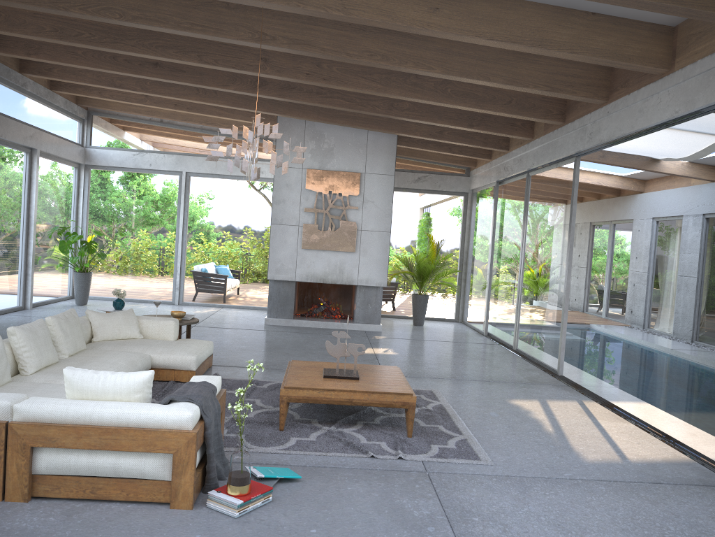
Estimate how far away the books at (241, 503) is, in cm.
342.2
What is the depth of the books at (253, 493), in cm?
341.6
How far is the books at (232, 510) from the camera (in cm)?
340.7
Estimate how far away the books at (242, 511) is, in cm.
340.3
